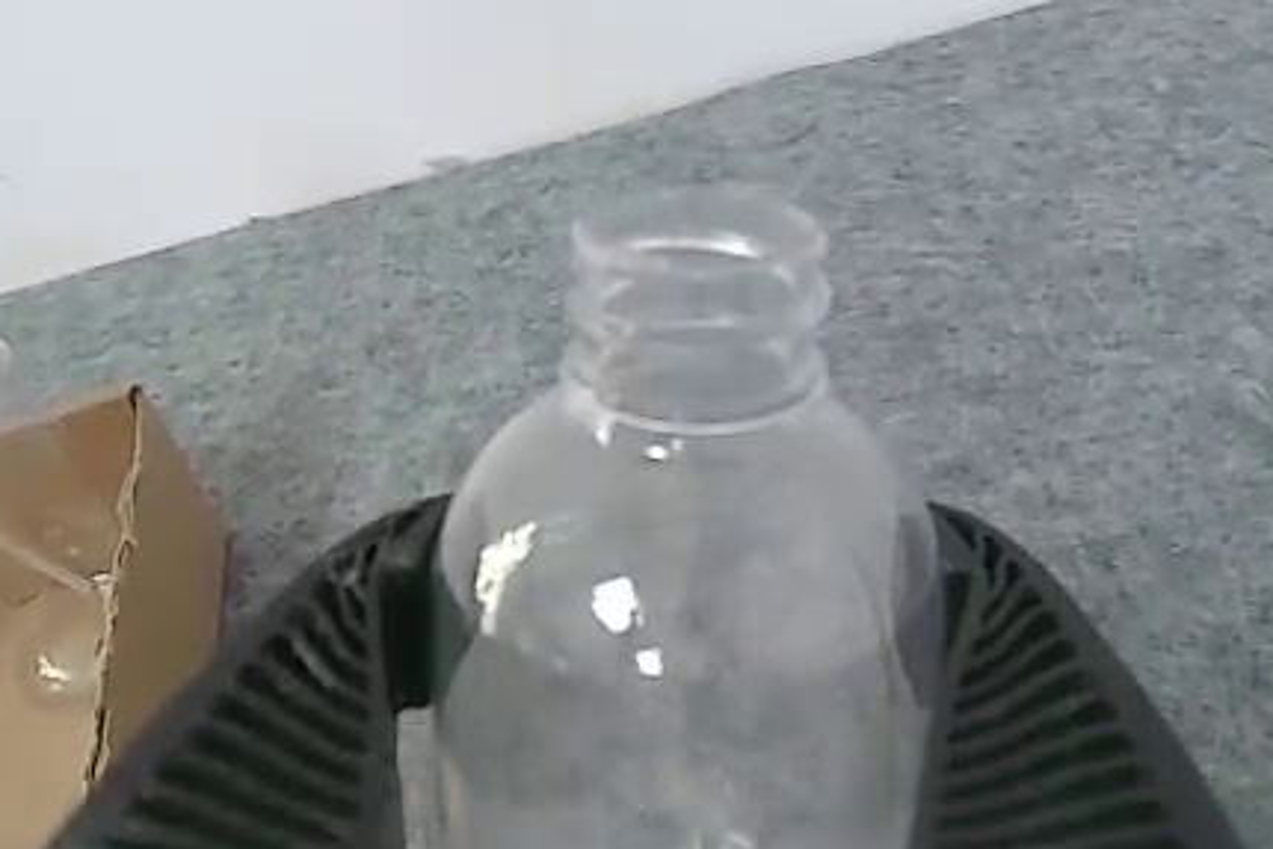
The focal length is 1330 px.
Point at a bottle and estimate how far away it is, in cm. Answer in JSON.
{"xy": [691, 622], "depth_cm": 10.7}
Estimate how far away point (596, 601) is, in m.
0.11
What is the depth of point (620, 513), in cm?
11.0
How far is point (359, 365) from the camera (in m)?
0.39
